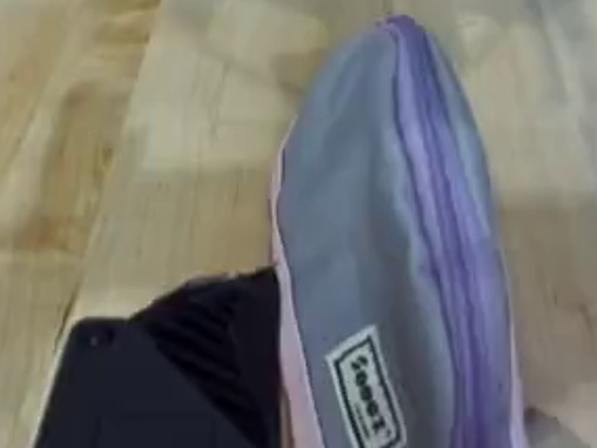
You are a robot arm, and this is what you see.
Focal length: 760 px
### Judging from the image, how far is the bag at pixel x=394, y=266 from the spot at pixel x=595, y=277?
14.9 cm

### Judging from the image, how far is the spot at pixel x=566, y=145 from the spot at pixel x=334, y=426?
21.5 cm

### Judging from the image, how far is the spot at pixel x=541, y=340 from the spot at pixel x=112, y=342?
21.6 cm

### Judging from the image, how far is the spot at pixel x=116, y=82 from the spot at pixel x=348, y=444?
24.7 cm

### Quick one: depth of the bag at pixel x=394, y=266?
21.7 cm

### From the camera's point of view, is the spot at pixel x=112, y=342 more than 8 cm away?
Yes

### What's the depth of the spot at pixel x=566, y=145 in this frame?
38.1 cm

